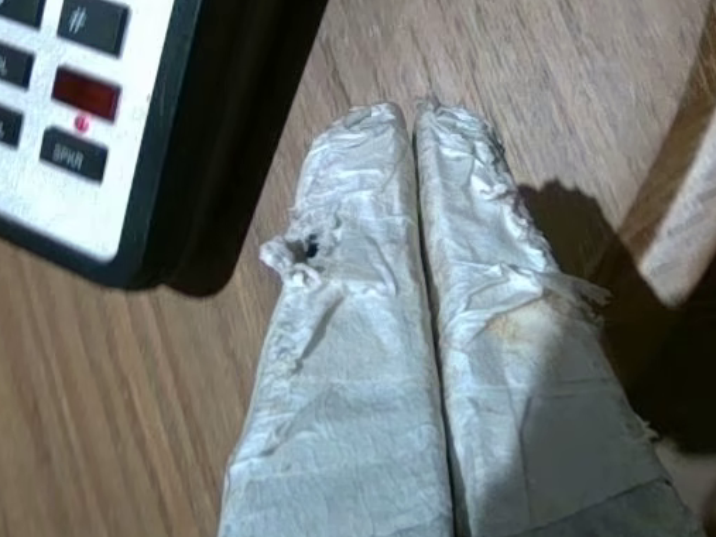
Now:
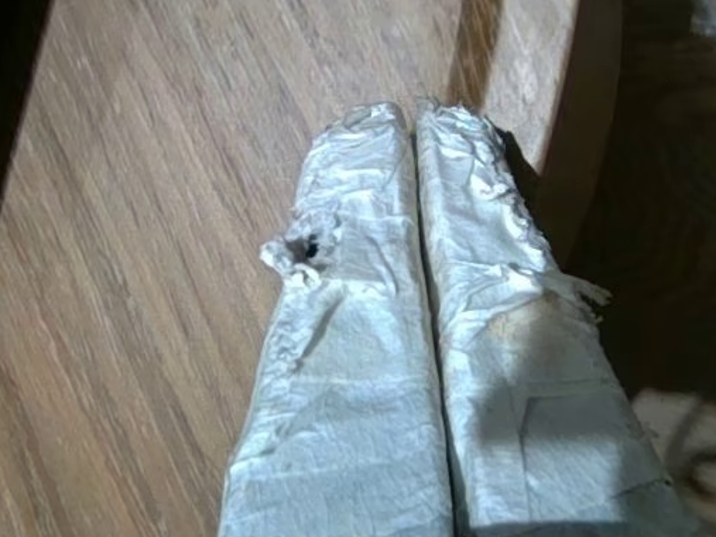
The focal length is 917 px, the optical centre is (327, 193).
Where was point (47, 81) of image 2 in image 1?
[340, 43]
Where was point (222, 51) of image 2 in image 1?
[495, 34]
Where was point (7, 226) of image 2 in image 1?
[290, 157]
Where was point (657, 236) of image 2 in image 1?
out of view
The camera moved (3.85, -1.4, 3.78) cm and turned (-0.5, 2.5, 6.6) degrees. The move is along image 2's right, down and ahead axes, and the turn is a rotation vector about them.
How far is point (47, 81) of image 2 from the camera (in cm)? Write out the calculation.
In image 1: (340, 43)
Lens distortion: small
With the camera's turn undone = (340, 43) rotated by (0.5, -2.5, -6.6) degrees = (282, 36)
Shift in x = 282 − 47 = 235 px
Pixels from centre = 282 − 327 = -45 px
Depth = (focal length × move right − pixels from centre × move ahead) / shift = (917 × 3.85 − (-45) × 3.78) / 235 = (3530.45 − (-170.1)) / 235 = 3700.55 / 235 = 15.7 cm
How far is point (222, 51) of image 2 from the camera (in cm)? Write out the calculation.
In image 1: (495, 34)
Lens distortion: small
With the camera's turn undone = (495, 34) rotated by (0.5, -2.5, -6.6) degrees = (435, 11)
Shift in x = 435 − 222 = 213 px
Pixels from centre = 435 − 327 = 108 px
Depth = (focal length × move right − pixels from centre × move ahead) / shift = (917 × 3.85 − 108 × 3.78) / 213 = (3530.45 − 408.24) / 213 = 3122.21 / 213 = 14.7 cm
